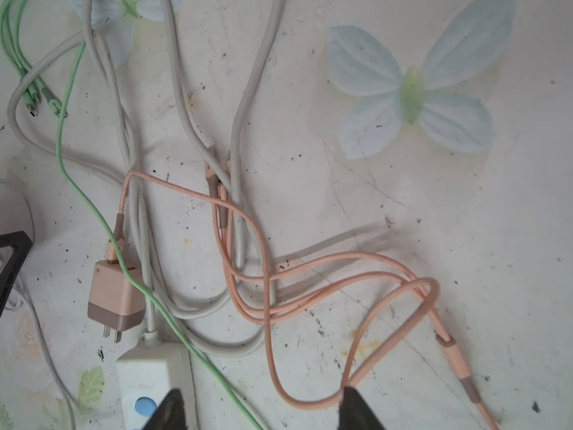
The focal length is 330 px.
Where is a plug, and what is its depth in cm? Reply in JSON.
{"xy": [117, 301], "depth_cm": 26.0}
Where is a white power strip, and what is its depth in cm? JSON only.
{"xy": [152, 369], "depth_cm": 24.3}
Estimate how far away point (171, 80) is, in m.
0.265
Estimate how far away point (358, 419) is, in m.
0.078
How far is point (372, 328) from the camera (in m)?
0.213
